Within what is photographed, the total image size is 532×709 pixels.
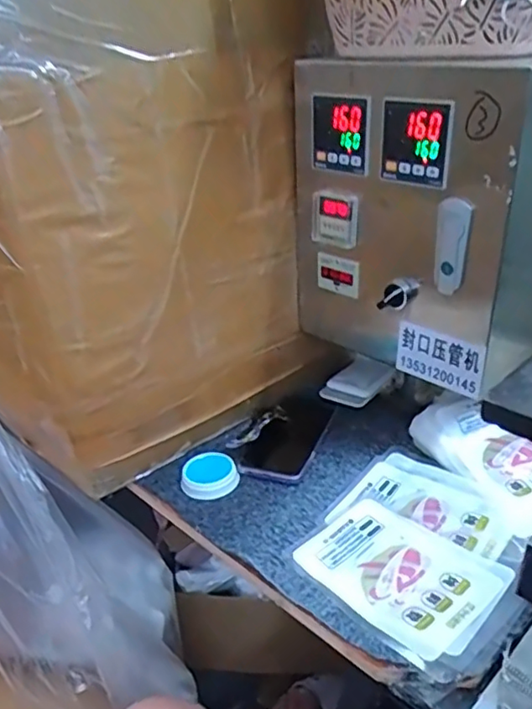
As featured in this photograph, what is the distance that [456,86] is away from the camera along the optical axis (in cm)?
48.9

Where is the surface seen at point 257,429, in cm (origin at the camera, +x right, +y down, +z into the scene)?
(-1.0, 8.8, 69.6)

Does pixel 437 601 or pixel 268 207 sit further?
pixel 268 207

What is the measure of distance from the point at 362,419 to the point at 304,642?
0.50 m

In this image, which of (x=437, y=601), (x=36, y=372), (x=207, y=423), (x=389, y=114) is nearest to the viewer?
(x=437, y=601)

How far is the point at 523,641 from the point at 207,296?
0.43 m

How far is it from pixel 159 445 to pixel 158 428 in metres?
0.03

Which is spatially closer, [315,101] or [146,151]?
[146,151]

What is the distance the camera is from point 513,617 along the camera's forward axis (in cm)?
46.7

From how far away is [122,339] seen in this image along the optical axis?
0.59m

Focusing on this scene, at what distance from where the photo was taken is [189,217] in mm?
579

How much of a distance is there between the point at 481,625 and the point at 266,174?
1.511 feet

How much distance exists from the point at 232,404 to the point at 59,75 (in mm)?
378

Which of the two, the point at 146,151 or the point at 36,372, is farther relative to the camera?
the point at 36,372

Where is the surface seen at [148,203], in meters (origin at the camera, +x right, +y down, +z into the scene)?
(-0.103, -0.133, 0.545)

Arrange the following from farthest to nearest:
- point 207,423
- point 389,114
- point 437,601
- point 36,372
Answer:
point 207,423, point 36,372, point 389,114, point 437,601

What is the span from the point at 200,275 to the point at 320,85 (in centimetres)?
21.4

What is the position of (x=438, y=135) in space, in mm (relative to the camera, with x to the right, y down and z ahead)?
(147, -186, 517)

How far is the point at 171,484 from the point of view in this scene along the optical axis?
2.144 feet

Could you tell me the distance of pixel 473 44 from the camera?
1.646ft

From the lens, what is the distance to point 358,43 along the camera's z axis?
0.55 meters

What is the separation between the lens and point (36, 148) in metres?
0.50

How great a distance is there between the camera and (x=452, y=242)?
0.54 meters
